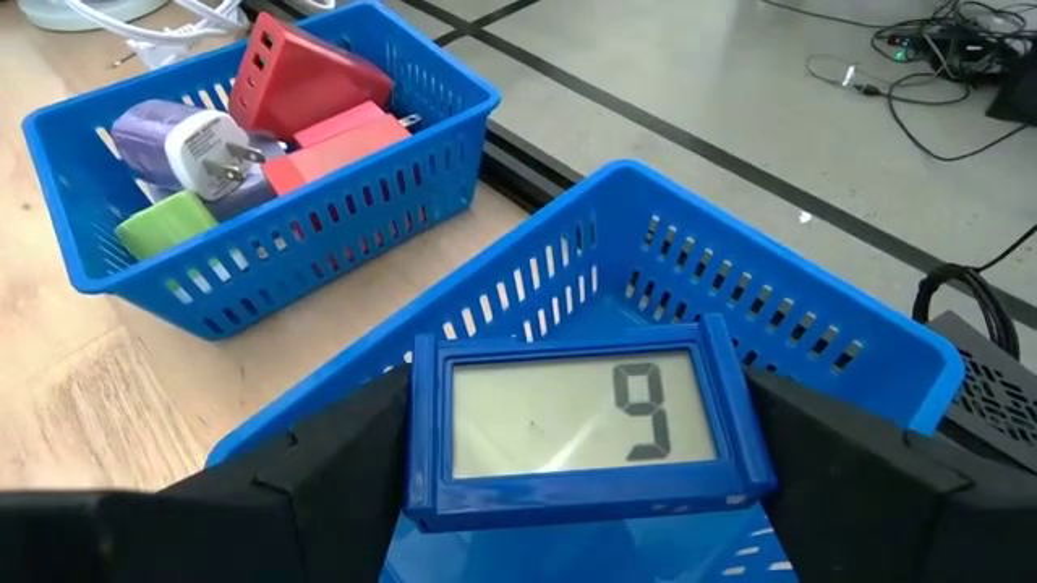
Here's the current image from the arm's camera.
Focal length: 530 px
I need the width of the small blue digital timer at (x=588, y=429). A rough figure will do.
3 centimeters

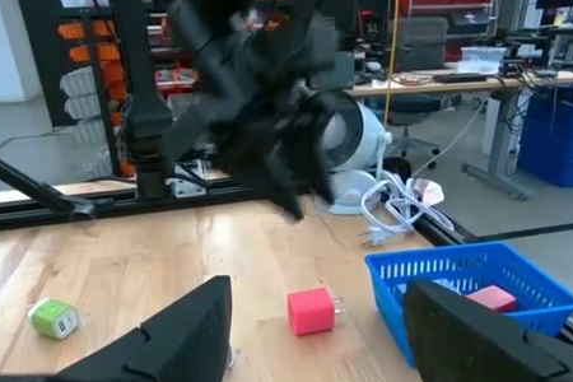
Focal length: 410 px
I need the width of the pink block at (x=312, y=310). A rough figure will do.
4 centimeters

